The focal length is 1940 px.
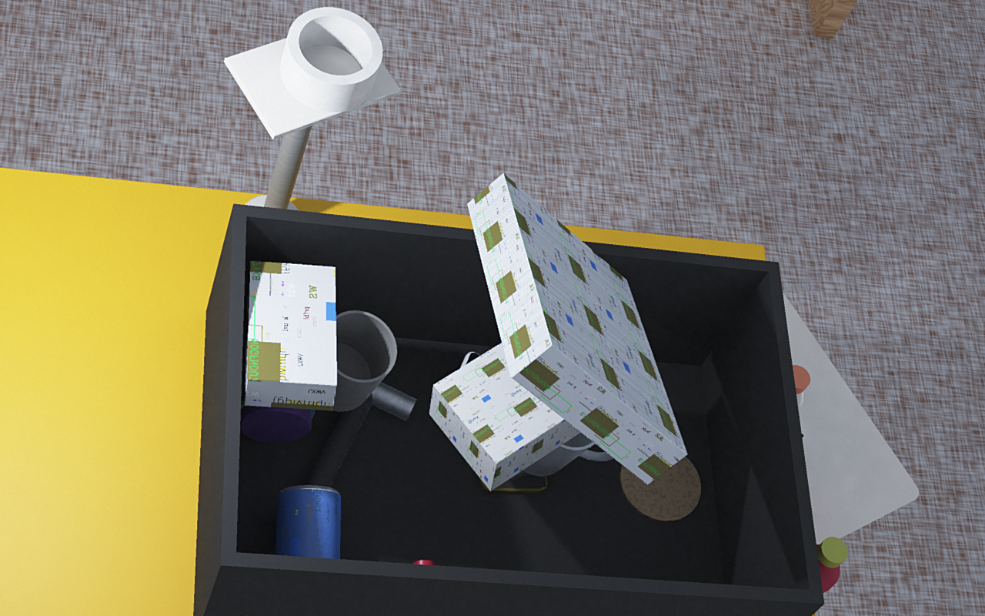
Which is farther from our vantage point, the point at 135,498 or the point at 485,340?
the point at 485,340

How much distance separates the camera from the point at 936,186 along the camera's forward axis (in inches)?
140.53

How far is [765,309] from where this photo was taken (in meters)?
2.12

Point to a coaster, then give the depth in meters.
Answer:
(663, 492), 2.195 meters

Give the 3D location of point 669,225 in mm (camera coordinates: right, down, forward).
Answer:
(307, -144, 3368)

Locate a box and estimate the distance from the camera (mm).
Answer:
[573,331], 1845 mm

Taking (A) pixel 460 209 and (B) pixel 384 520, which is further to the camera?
(A) pixel 460 209

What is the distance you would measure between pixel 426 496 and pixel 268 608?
11.52 inches

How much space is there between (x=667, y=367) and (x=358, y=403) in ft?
1.36

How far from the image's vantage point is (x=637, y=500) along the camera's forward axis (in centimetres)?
218.2

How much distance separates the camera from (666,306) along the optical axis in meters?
2.18

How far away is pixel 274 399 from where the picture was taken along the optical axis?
1903 mm

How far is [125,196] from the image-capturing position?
87.48 inches

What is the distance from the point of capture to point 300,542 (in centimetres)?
197.4

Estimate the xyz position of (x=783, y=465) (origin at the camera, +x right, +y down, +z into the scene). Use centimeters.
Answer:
(30.4, 16.4, 202.7)

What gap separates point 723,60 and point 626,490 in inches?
62.32

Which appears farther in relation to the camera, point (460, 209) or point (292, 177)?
point (460, 209)

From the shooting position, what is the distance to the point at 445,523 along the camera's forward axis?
211.0 centimetres

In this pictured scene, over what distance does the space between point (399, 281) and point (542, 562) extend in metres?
0.34
